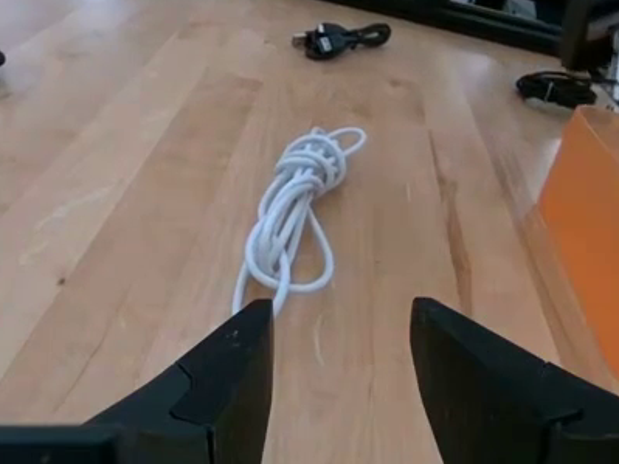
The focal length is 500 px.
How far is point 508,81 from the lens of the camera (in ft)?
1.783

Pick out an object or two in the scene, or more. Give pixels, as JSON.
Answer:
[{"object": "white USB-C cable", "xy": [297, 210]}]

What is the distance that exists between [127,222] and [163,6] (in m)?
0.334

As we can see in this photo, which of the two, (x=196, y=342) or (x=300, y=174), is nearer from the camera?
(x=196, y=342)

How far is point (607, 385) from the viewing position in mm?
242

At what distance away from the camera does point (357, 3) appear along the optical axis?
631 millimetres

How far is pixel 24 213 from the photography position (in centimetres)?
24.5

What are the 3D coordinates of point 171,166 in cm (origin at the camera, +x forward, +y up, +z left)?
(30.1, 3.9, 8.3)

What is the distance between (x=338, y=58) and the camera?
0.491 metres

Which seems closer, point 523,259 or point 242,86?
point 523,259

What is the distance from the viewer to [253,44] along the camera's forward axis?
474mm

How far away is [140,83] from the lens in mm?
373

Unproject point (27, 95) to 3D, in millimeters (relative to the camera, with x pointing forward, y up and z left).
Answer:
(327, 91, 188)

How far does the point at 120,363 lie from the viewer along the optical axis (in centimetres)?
19.5

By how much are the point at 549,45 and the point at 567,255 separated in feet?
1.460

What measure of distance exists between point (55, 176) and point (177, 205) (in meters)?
0.070

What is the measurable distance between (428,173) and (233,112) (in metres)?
0.147

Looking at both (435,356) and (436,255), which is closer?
(435,356)
